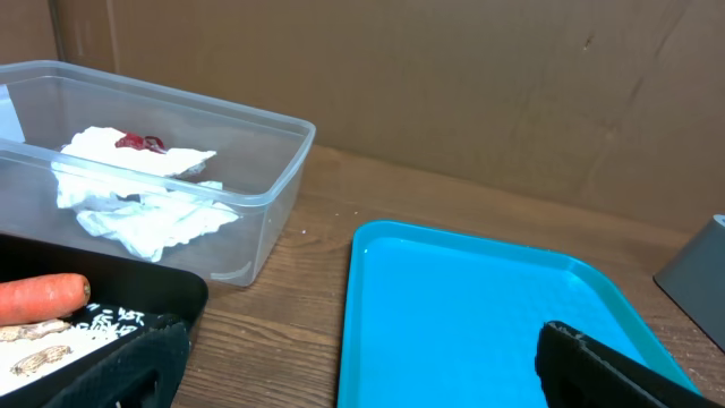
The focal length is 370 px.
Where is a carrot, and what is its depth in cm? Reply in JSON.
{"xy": [41, 298], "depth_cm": 23.7}
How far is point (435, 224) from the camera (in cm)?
47.2
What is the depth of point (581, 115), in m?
0.554
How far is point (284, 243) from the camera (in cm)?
37.9
